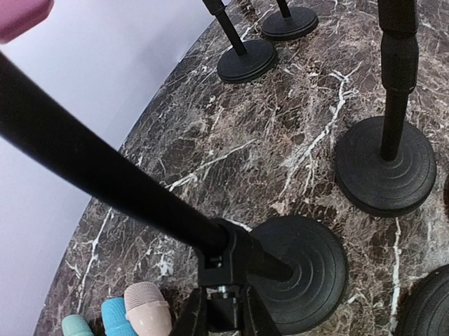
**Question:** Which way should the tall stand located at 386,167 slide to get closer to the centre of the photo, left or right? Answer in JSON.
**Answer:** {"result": "left"}

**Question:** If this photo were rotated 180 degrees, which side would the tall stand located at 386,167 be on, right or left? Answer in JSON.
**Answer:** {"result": "left"}

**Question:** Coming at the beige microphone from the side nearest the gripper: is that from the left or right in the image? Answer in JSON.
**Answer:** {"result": "right"}

